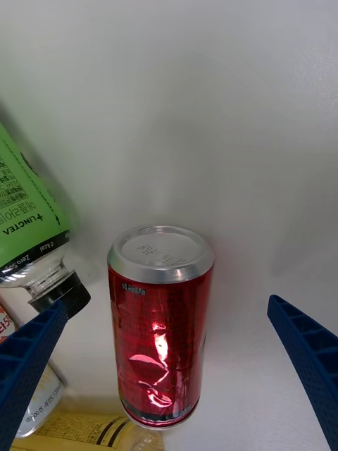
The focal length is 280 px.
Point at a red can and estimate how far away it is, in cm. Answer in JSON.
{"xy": [160, 323], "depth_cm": 12.3}
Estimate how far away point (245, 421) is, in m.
0.198
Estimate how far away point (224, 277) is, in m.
0.160
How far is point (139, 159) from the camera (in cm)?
15.4
